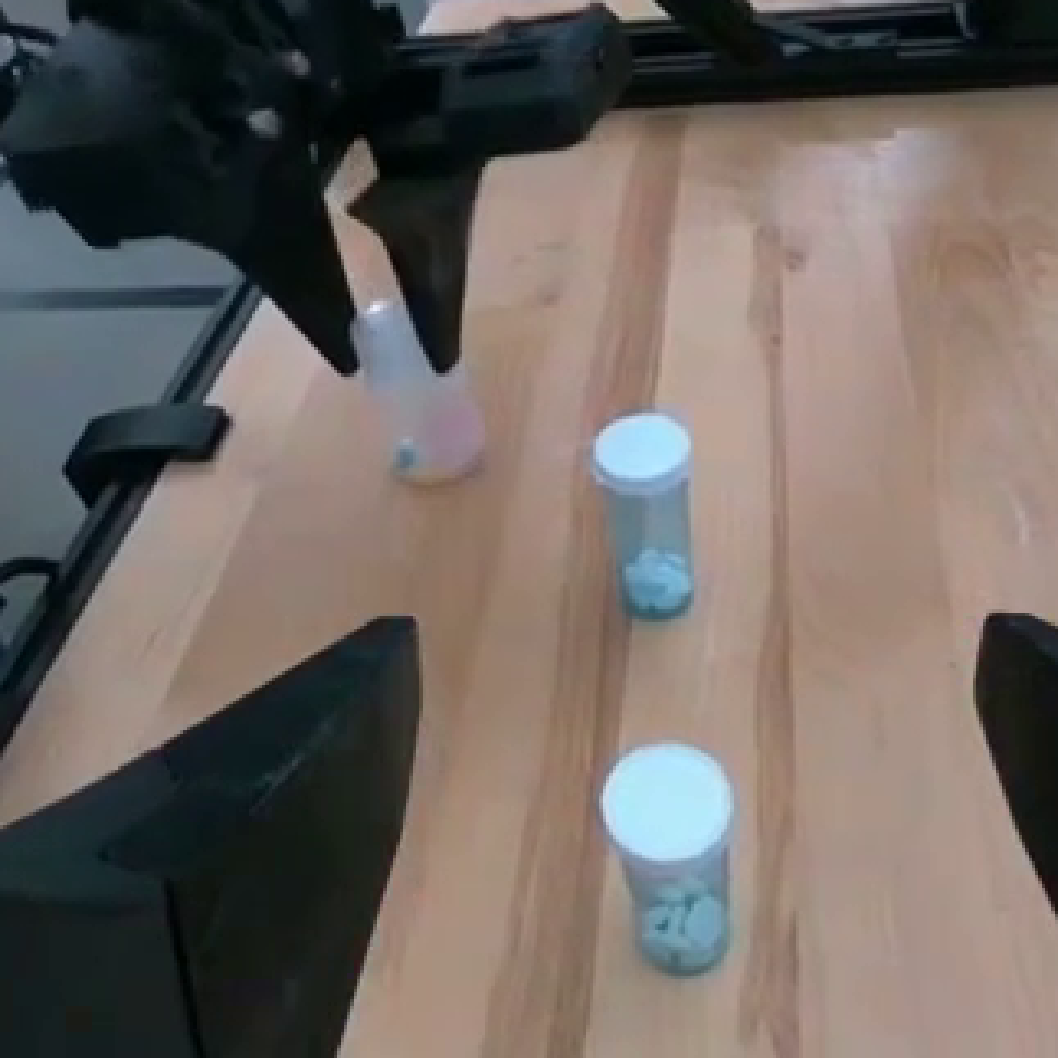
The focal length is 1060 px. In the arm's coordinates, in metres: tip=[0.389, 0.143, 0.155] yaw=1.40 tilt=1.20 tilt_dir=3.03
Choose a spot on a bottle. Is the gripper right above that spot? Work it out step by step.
Bottle: pixel (643, 440)
Where the gripper would land: below the picture
Gap right in the picture ≈ -0.012 m
Gap up in the picture ≈ 0.151 m
Picture right, in the arm's axes = (cos(yaw), sin(yaw)) = (cos(1.40), sin(1.40)) = (0.170, 0.985)
Picture up, in the arm's axes = (-sin(yaw), cos(yaw)) = (-0.985, 0.170)
Move = gap right * picture right + gap up * picture up = -0.012 * (0.170, 0.985) + 0.151 * (-0.985, 0.170) = (-0.151, 0.014) m
Target = tip + move = (0.389, 0.143) + (-0.151, 0.014) = (0.238, 0.157) m
Distance to move = sqrt((-0.151)^2 + 0.014^2) = 0.152 m
Lined up (within 0.02 m)? 0.152 >= 0.02, so no
